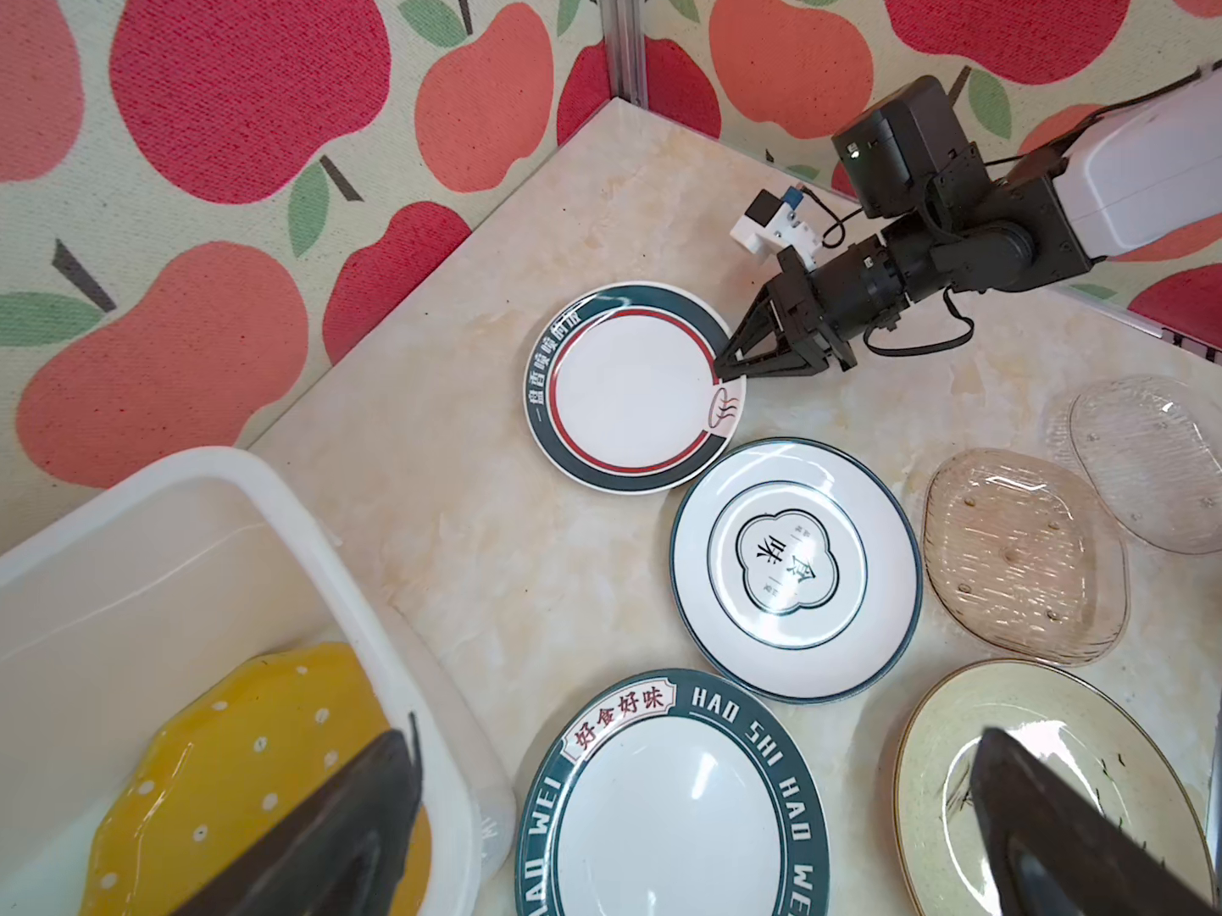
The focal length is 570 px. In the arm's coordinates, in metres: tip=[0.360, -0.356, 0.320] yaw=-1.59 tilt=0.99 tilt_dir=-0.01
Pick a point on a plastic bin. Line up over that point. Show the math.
Plastic bin: pixel (47, 665)
Spot straight below the gripper: (694, 778)
Offset right in the picture ≈ -0.307 m
Offset up in the picture ≈ 0.044 m
Picture right, in the arm's axes = (cos(yaw), sin(yaw)) = (cos(-1.59), sin(-1.59)) = (-0.019, -1.000)
Picture up, in the arm's axes = (-sin(yaw), cos(yaw)) = (1.000, -0.019)
Move = offset right × picture right + offset up × picture up = -0.307 × (-0.019, -1.000) + 0.044 × (1.000, -0.019) = (0.050, 0.306) m
Target = tip + move = (0.360, -0.356) + (0.050, 0.306) = (0.410, -0.050) m
Distance to move = √(0.050² + 0.306²) = 0.310 m
Lined up already (within 0.02 m)? 0.310 ≥ 0.02, so no
